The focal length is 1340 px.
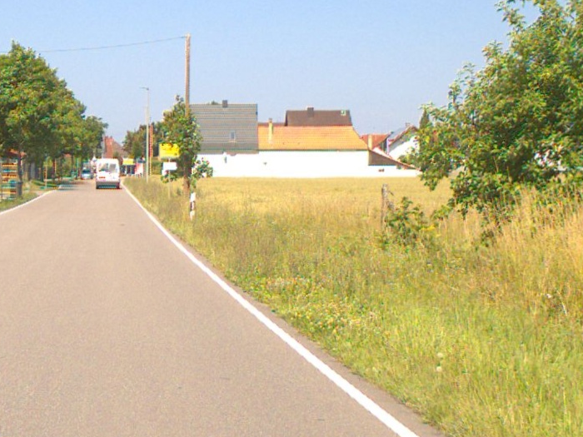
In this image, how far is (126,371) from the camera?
10.6m

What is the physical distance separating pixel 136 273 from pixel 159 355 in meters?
9.73

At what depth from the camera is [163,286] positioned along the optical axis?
18.8 m

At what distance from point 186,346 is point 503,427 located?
191 inches

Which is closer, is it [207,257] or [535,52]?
[535,52]

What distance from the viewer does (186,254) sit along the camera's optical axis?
26638 mm

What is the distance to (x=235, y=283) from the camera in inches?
773

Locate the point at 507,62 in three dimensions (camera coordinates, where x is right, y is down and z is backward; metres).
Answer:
(2.95, -2.07, -19.15)

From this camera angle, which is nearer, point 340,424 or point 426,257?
point 340,424

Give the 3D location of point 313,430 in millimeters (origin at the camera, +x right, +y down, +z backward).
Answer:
(129, 1253, -8477)

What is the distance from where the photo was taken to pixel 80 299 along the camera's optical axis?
55.1 feet

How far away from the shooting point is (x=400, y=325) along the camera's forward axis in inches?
484

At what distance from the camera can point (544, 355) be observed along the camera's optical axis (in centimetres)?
1006

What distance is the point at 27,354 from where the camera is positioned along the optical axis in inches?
454

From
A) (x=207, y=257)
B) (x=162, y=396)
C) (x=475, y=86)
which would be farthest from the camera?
(x=207, y=257)

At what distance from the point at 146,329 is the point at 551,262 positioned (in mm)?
4396

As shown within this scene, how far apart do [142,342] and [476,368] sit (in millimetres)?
4053

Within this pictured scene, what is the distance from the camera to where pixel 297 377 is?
421 inches

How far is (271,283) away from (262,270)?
2.07 metres

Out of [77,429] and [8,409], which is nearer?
[77,429]

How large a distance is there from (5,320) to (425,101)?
27.7 ft

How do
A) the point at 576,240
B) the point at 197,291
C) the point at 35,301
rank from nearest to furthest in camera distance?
the point at 576,240
the point at 35,301
the point at 197,291

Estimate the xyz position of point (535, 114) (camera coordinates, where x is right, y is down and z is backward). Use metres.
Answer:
(3.34, -1.38, -19.24)
